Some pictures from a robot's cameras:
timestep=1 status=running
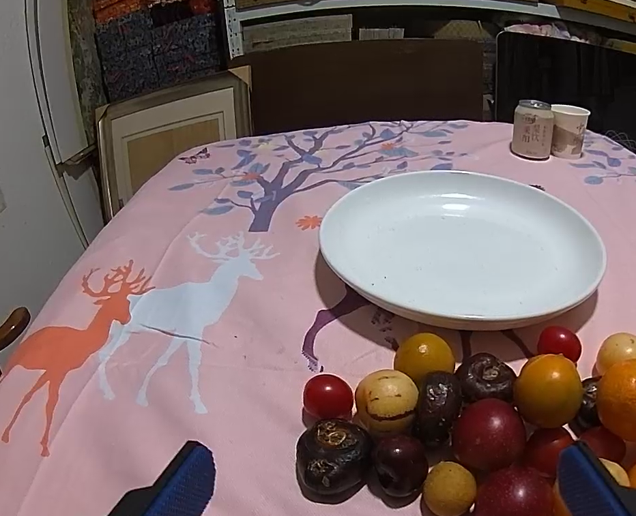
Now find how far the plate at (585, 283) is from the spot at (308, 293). 0.232 metres
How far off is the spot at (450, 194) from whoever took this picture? 0.454 metres
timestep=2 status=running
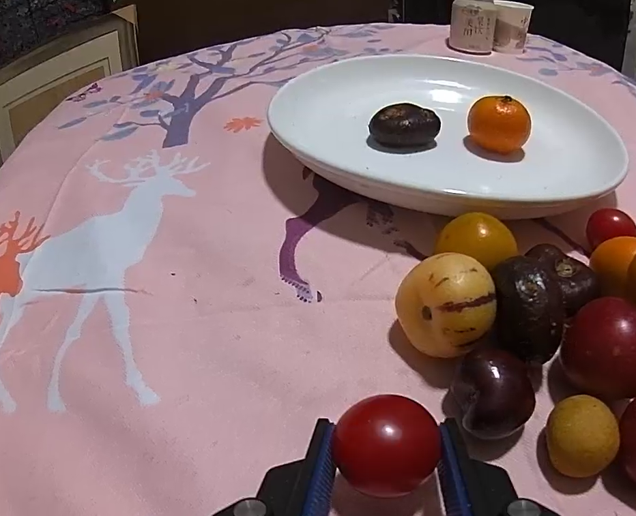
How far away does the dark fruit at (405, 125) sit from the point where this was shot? 0.266 metres
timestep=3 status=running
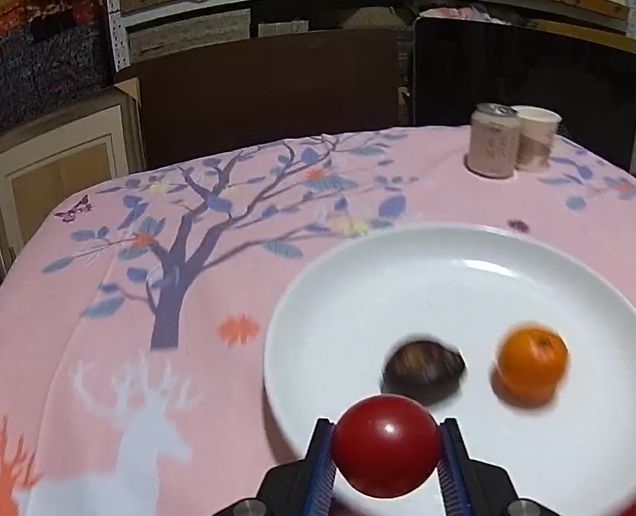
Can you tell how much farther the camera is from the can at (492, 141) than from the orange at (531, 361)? 0.279 metres
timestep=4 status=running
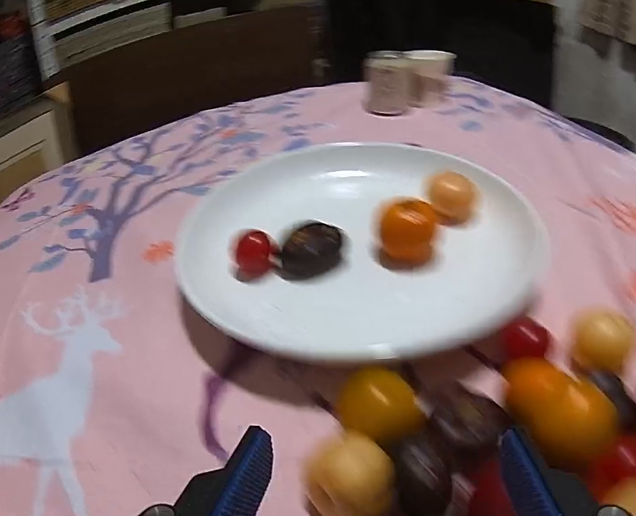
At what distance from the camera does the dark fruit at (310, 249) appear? 0.275 metres
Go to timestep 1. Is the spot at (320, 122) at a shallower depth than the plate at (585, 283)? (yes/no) no
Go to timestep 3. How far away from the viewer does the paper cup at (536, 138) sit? 0.496 metres
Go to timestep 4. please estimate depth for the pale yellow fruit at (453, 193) 0.310 metres
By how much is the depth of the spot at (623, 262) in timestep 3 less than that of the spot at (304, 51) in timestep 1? 1.041 metres
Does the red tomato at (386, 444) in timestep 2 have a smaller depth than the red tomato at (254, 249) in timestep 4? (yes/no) yes
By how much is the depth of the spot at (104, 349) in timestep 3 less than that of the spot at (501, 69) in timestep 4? 1.161 metres
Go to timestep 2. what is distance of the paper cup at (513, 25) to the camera 0.516 metres
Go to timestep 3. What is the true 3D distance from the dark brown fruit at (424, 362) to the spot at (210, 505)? 0.144 metres
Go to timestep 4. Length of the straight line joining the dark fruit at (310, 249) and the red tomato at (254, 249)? 0.038 metres
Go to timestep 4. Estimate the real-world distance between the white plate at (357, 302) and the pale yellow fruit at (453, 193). 0.122 metres
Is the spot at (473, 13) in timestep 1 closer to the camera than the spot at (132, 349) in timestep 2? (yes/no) no
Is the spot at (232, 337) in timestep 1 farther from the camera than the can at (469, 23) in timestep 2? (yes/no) no
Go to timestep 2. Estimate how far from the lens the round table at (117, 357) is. 0.172 metres
